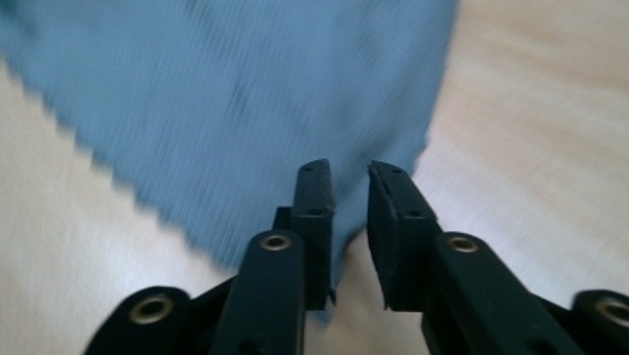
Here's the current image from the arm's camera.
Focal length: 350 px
What's the distance to the point at (x=301, y=156) from the camera position, in millimeters? No need to be exact.

129 mm

What's the distance to the point at (x=311, y=235) from the camera position, in millimeters? No need to be exact.

76 mm

What's the distance to the point at (x=100, y=306) from the camera position, in millimeters? No need to be exact.

120 mm

